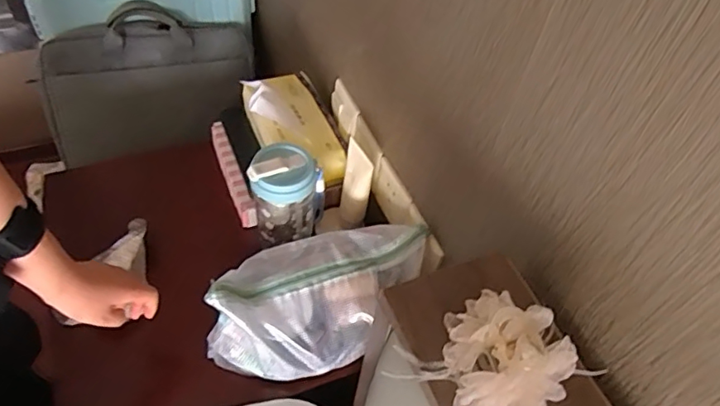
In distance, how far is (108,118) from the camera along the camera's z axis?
1065 mm

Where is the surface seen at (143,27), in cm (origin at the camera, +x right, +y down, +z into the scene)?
(-42.7, -34.5, 105.3)

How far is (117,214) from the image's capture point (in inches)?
32.05

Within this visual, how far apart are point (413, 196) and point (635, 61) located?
14.41 inches

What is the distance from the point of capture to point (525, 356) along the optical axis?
1.171 ft

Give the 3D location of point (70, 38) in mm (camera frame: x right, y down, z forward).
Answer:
(-546, -310, 1009)

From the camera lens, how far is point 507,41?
441mm

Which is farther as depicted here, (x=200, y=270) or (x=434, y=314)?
(x=200, y=270)

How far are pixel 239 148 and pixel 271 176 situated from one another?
0.707 ft

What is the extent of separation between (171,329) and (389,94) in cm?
43.3

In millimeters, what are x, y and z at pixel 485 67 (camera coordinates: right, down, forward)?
(112, -120, 475)

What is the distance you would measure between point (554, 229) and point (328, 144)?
410mm

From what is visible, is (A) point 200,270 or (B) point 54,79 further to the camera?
(B) point 54,79

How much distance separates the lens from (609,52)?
0.348 meters

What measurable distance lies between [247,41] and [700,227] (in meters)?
1.016

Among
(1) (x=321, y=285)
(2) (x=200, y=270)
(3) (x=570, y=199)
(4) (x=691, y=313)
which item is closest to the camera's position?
(4) (x=691, y=313)

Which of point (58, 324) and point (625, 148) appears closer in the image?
point (625, 148)

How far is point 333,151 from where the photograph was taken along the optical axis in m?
0.776

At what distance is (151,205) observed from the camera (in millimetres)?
841

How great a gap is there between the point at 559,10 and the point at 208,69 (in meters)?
0.868

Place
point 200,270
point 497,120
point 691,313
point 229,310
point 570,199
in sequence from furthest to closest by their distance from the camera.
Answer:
point 200,270
point 229,310
point 497,120
point 570,199
point 691,313

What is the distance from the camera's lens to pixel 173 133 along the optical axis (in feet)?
3.610

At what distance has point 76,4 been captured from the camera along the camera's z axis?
3.390 ft
